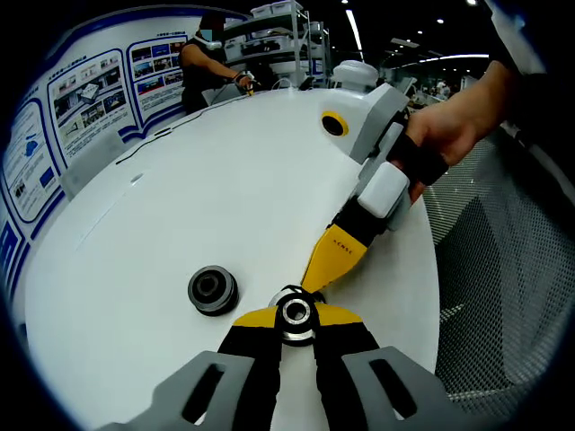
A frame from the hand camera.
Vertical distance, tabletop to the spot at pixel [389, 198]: 0.078 m
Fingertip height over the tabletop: 0.026 m
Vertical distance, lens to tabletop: 0.149 m
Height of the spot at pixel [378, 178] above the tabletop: 0.086 m
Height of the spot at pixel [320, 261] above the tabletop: 0.037 m
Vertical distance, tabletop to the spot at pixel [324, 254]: 0.041 m
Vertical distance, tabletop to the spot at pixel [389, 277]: 0.000 m
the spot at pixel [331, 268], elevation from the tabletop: 0.035 m
